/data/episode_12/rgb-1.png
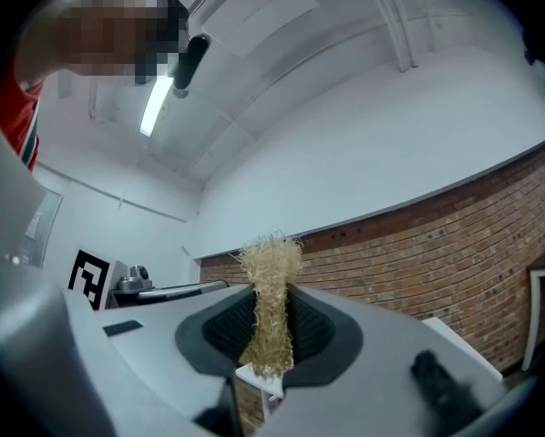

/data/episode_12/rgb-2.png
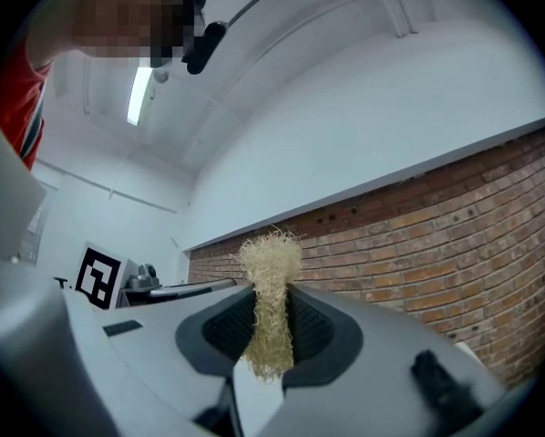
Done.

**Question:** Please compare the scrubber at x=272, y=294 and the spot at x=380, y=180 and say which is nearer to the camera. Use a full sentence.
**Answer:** Comparing the scrubber at x=272, y=294 and the spot at x=380, y=180, the smaller distance from the camera belongs to the scrubber at x=272, y=294.

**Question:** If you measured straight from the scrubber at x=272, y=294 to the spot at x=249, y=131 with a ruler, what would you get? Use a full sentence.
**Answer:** Measured point to point, the scrubber at x=272, y=294 and the spot at x=249, y=131 are 187 cm apart.

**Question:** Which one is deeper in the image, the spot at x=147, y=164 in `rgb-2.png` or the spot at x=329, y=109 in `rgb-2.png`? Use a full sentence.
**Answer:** Comparing how far the spot at x=329, y=109 in `rgb-2.png` and the spot at x=147, y=164 in `rgb-2.png` are from the camera, the farther is the spot at x=147, y=164 in `rgb-2.png`.

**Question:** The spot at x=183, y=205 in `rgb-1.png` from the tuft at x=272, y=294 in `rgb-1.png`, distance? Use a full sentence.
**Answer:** Between the spot at x=183, y=205 in `rgb-1.png` and the tuft at x=272, y=294 in `rgb-1.png`, the distance is 301 cm.

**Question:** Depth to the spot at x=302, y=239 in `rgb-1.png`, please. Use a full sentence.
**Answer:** From where the picture was taken, the spot at x=302, y=239 in `rgb-1.png` is about 120 cm away.

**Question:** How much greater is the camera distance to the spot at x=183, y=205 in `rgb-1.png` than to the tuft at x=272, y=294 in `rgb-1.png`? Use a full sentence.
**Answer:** The front-to-back separation from the tuft at x=272, y=294 in `rgb-1.png` back to the spot at x=183, y=205 in `rgb-1.png` is 239 cm.

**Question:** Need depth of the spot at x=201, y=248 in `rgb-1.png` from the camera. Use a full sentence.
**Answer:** The range from the camera to the spot at x=201, y=248 in `rgb-1.png` is 213 cm.

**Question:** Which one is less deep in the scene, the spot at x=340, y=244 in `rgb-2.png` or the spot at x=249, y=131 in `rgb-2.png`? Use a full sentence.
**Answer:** Of the two, the spot at x=340, y=244 in `rgb-2.png` and the spot at x=249, y=131 in `rgb-2.png`, the one nearest the camera is the spot at x=340, y=244 in `rgb-2.png`.

